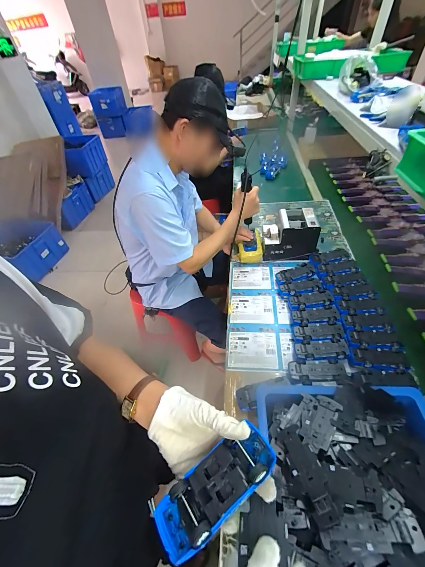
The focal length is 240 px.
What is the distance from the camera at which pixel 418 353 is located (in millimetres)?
608

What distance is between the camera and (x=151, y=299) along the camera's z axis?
104.5 cm

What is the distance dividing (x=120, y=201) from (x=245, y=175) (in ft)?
1.376

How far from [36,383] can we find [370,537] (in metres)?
0.458

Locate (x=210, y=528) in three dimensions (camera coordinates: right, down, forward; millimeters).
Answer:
(-2, 224, 219)

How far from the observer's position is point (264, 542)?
22.2 cm

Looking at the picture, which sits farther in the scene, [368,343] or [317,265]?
[317,265]

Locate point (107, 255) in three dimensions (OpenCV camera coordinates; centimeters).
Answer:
(-113.3, -30.5, 259.1)

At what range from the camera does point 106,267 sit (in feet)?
8.636

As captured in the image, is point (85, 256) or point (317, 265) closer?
point (317, 265)

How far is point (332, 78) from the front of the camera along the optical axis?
1391 mm

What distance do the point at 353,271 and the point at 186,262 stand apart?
1.834 feet

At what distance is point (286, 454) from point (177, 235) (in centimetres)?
63.8

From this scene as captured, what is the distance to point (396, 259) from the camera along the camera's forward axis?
812 mm

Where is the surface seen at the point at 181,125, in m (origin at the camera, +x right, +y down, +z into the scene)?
(-0.090, -0.463, 0.702)

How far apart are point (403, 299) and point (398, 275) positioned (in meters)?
0.103

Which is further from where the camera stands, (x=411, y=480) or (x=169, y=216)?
(x=169, y=216)

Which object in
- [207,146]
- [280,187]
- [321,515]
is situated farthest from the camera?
[280,187]

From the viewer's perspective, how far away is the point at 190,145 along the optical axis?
2.487 ft

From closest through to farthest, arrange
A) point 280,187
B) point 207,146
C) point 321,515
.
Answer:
point 321,515, point 207,146, point 280,187

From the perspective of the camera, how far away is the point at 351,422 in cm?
41.3

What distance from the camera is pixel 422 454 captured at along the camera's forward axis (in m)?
0.401

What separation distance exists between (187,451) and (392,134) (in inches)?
38.47
